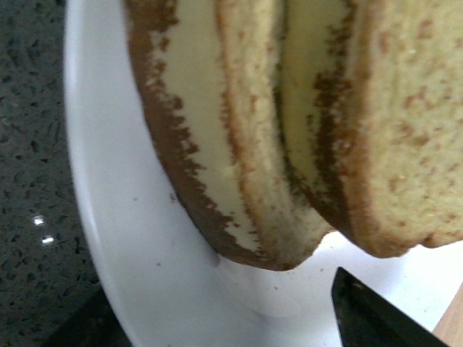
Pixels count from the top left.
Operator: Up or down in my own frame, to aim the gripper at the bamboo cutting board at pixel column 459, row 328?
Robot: Down.
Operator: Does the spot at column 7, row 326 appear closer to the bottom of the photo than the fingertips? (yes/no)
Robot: Yes.
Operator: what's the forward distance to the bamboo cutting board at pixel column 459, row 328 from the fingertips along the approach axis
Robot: 8.3 centimeters.
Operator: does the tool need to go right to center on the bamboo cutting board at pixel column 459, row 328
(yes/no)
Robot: Yes.
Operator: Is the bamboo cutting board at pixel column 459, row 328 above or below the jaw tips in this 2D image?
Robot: Below.
